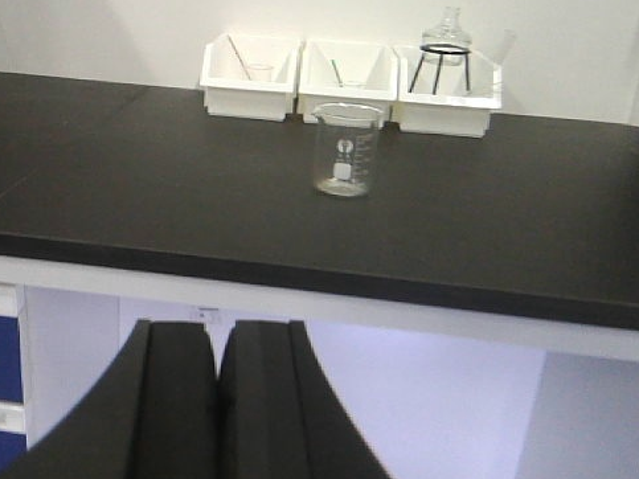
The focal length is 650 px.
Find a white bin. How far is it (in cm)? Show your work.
Pixel: (232, 95)
Endpoints: (202, 72), (295, 80)
Apparent size = √((295 − 202)² + (80 − 72)²) = 93 px
Physical size ≈ 15.4 cm
Distance from the camera = focal length × physical size / apparent size = 650 × 15.4 / 93 = 107.6 cm
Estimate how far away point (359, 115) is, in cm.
77.9
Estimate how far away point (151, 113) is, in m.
1.107
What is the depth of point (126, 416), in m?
0.090
